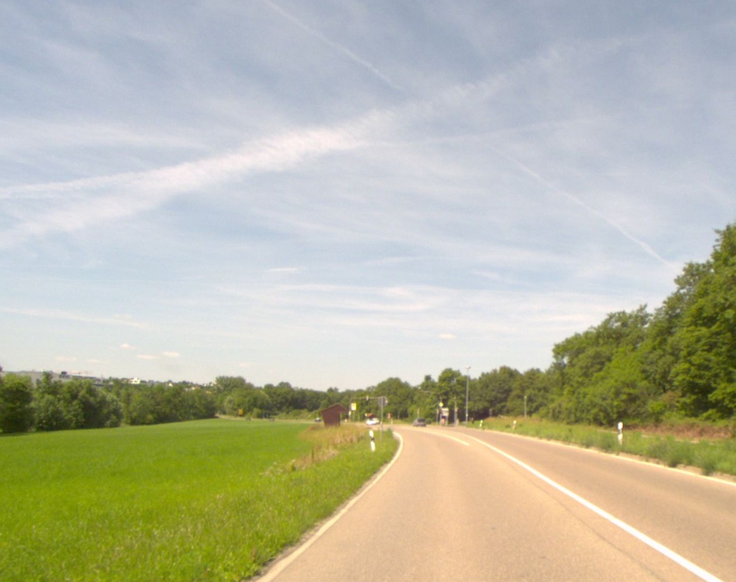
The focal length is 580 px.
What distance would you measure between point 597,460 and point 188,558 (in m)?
16.2

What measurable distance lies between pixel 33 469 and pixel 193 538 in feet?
67.2

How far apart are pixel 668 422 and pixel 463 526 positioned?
30092 mm

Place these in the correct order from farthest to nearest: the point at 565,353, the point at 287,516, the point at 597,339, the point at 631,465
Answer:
1. the point at 565,353
2. the point at 597,339
3. the point at 631,465
4. the point at 287,516

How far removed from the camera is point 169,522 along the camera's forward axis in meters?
9.53

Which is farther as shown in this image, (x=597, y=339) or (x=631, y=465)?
(x=597, y=339)

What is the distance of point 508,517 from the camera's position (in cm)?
841

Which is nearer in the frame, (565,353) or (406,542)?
(406,542)

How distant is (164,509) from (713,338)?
88.3 ft

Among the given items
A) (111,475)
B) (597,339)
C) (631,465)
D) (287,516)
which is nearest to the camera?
(287,516)

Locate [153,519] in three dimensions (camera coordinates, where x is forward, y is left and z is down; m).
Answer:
(10.05, 3.66, 3.97)

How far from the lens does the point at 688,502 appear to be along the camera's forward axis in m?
9.14

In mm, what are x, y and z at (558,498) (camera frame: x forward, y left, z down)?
(10349, -3769, 3987)

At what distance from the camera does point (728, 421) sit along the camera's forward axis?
23526 mm

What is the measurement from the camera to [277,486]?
15.2m

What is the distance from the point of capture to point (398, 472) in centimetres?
1687

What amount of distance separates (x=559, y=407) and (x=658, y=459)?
164 feet

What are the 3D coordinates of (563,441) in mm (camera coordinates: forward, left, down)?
(29457, -10766, 8022)

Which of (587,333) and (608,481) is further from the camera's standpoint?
(587,333)

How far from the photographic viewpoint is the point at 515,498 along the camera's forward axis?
10.5m

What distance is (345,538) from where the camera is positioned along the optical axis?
7.76 meters

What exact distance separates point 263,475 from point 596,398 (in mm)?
33320

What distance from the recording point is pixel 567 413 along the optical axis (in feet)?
190
